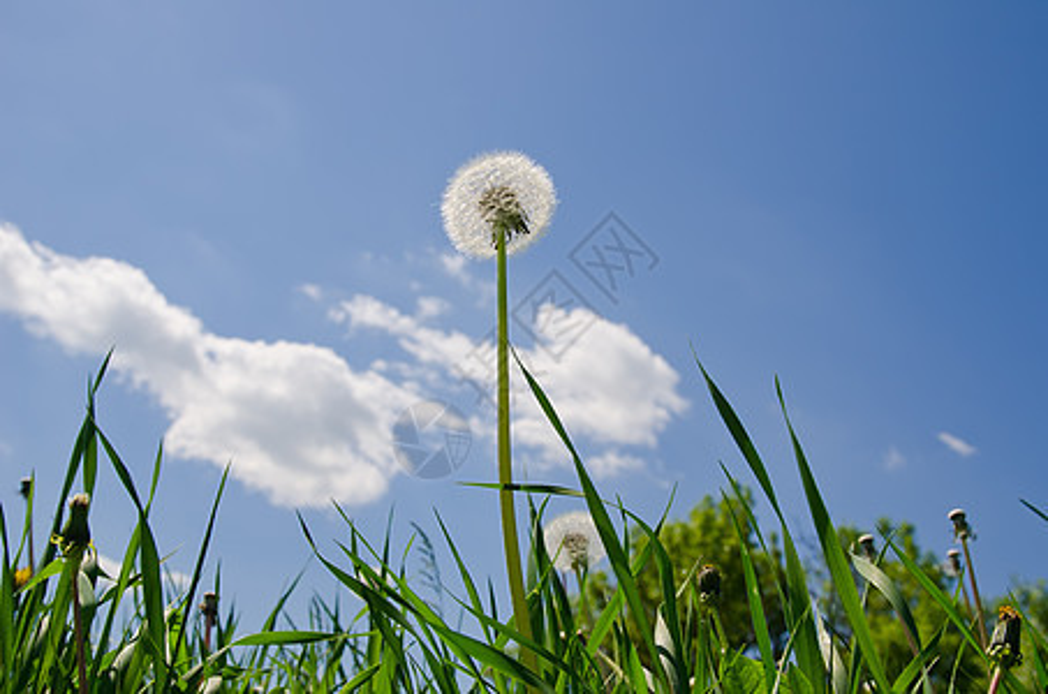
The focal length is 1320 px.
The camera sees the thin stem seen at (505, 463) at a depth of 46.7 centimetres.
The direct distance between the spot at pixel (526, 213) and the thin stem seen at (505, 463) works out to 18.2 centimetres.
Along the camera's viewing axis, the spot at pixel (526, 213) is 61.6 centimetres out.
